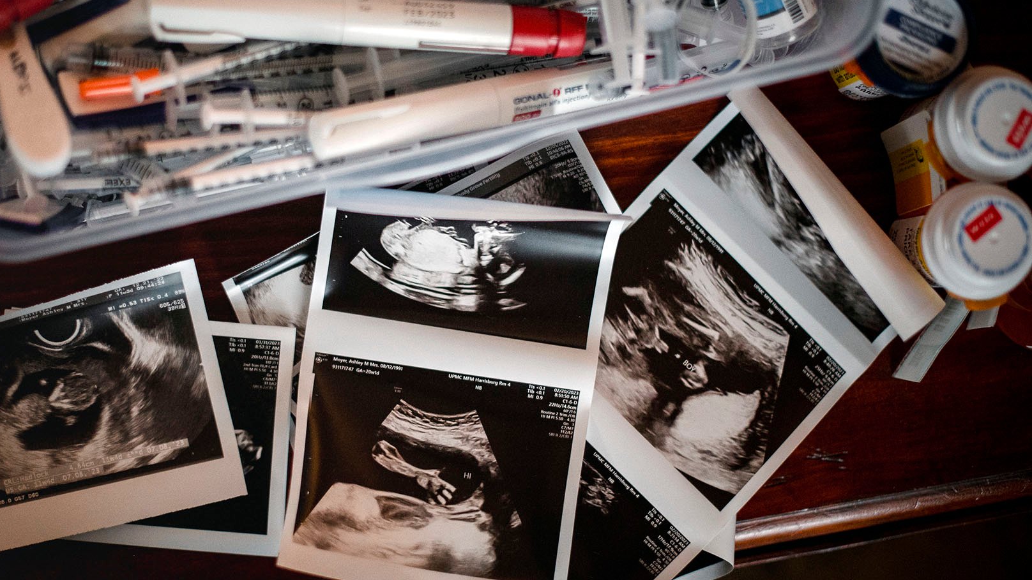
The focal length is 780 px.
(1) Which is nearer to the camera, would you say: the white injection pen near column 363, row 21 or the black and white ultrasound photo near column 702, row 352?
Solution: the white injection pen
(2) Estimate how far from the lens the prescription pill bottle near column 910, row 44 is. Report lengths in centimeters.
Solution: around 30.1cm
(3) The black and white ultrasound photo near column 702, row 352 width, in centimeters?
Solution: around 8.3cm
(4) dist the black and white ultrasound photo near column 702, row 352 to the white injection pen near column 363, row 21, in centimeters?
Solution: around 18.9cm
